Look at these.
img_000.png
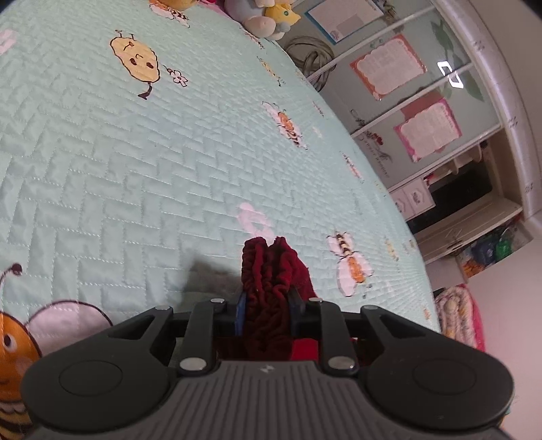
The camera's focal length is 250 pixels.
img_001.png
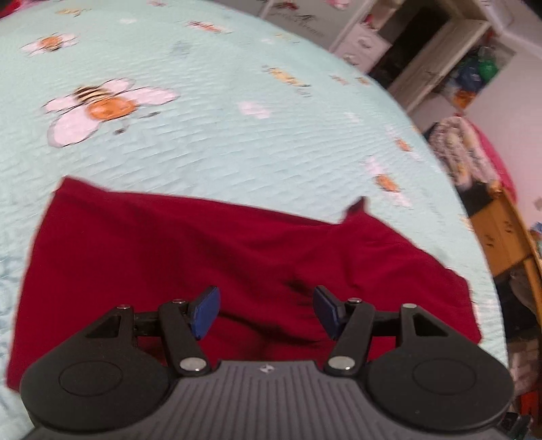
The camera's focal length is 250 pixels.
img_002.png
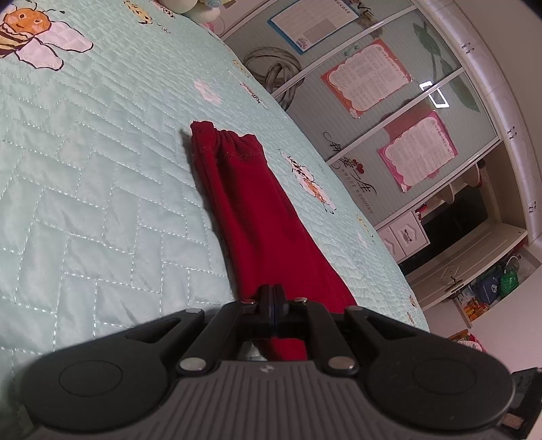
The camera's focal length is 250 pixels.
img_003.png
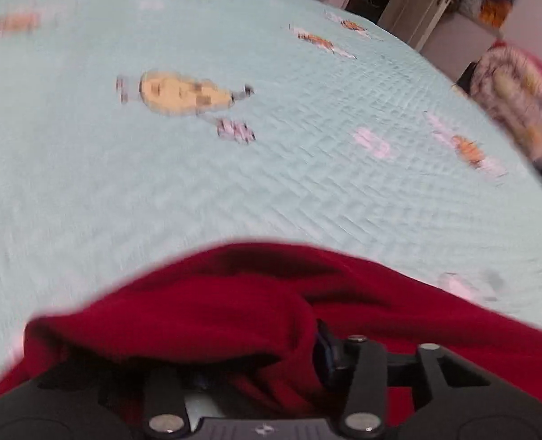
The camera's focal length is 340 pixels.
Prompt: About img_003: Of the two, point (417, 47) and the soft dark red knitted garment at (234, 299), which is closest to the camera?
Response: The soft dark red knitted garment at (234, 299).

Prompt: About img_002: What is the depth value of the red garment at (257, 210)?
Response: 0.18 metres.

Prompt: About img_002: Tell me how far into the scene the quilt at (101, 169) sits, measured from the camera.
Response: 0.10 metres.

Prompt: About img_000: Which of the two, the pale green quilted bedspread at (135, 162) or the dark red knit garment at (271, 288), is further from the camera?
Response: The pale green quilted bedspread.

